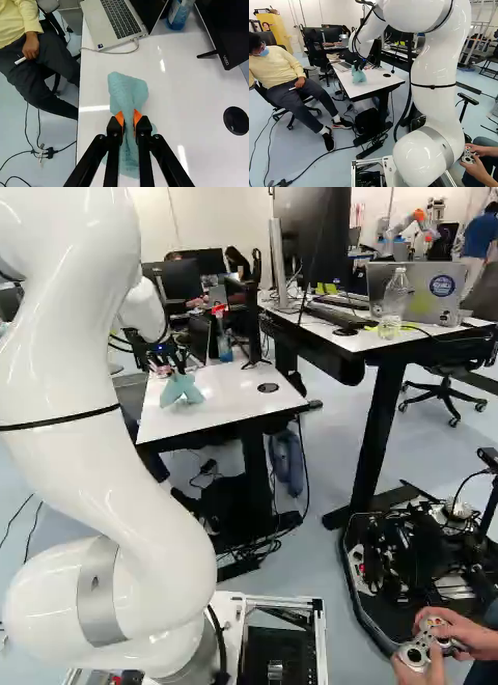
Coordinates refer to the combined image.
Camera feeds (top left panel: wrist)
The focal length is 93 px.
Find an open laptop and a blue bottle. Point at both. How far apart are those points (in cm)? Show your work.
Open laptop: pixel (116, 23), depth: about 38.9 cm
Blue bottle: pixel (178, 15), depth: about 33.7 cm
Difference in the image plane: about 23.3 cm
Depth difference = 38.9 - 33.7 = 5.2 cm
Total distance = sqrt(difference in the image plane^2 + depth difference^2) = sqrt(23.3^2 + 5.2^2) = 23.9 cm
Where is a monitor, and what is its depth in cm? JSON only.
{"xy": [226, 31], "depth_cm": 27.2}
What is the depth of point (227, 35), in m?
0.272
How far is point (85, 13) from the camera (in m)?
0.409
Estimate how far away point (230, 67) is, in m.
0.272
